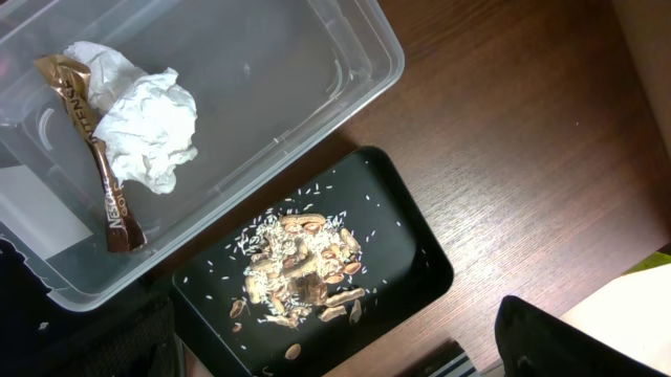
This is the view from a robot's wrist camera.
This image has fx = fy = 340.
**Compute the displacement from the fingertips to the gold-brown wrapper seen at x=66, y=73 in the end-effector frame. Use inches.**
left by 8.4 in / up by 1.7 in / forward by 8.2 in

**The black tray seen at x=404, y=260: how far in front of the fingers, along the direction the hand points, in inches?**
10.0 in

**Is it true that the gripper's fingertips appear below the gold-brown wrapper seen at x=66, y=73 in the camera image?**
yes

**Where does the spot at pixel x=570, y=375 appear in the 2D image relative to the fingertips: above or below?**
below

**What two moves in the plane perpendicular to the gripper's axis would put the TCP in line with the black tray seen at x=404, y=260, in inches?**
right by 3.2 in / down by 6.8 in

